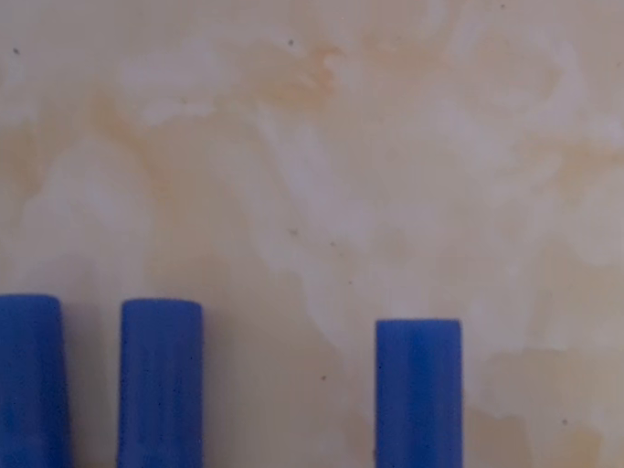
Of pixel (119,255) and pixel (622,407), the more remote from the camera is pixel (119,255).
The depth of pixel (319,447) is 0.108 m.
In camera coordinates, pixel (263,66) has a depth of 0.123 m.
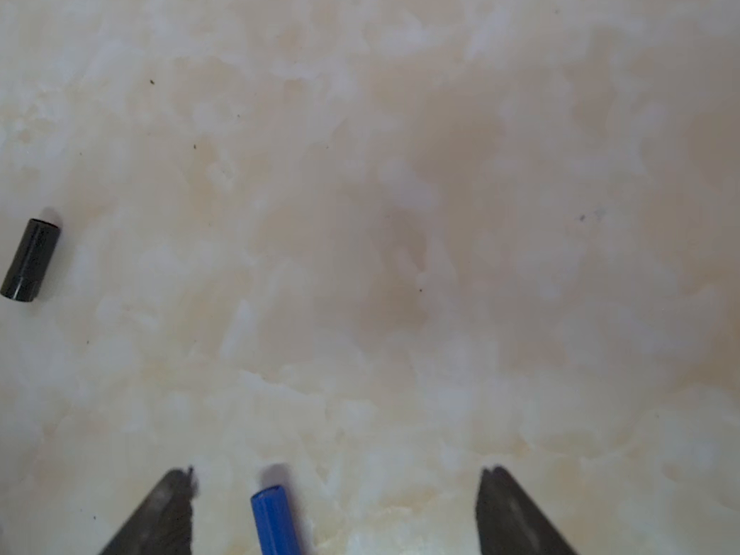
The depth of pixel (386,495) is 0.182 m.
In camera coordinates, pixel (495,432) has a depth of 0.176 m.
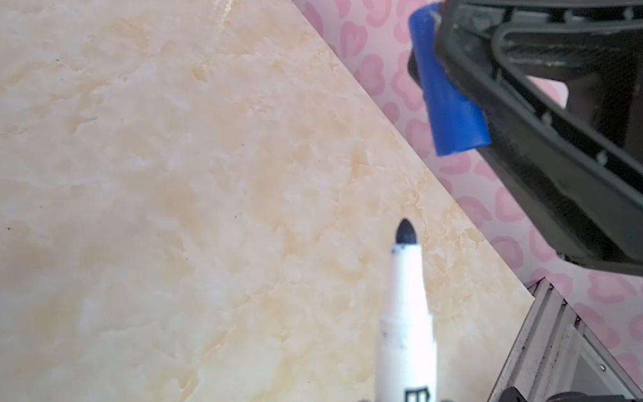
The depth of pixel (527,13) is 0.097 m.
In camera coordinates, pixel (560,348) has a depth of 0.539 m.
